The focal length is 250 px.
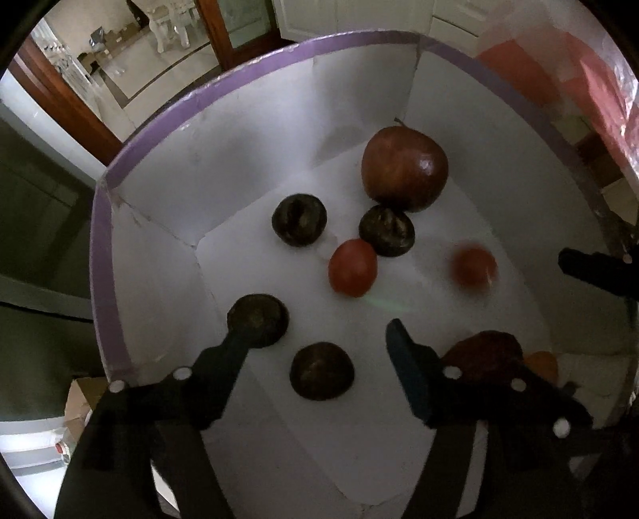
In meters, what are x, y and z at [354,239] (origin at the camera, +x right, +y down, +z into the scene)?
(0.025, -0.017, 0.176)

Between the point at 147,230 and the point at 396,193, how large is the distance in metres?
0.17

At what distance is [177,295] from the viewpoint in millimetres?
146

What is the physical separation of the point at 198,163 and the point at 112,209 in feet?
0.22

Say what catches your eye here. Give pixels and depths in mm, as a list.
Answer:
- big red apple (403, 168): 150 mm
- dark round fruit (321, 370): 150 mm
- white box (255, 132): 151 mm

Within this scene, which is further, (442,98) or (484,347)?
(442,98)

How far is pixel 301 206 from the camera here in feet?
0.59

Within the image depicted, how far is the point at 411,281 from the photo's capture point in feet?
0.60

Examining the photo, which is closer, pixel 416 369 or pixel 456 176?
pixel 416 369

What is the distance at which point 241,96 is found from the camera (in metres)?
0.12

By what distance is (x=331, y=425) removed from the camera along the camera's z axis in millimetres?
159

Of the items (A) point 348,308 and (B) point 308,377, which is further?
(A) point 348,308

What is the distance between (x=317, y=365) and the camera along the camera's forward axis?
5.96 inches

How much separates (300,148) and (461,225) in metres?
0.15

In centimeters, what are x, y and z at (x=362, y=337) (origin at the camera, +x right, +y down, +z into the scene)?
(3.2, 5.6, 17.5)

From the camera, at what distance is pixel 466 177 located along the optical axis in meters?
0.19

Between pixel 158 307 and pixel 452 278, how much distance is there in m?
0.21

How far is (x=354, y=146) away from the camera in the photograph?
0.22 m
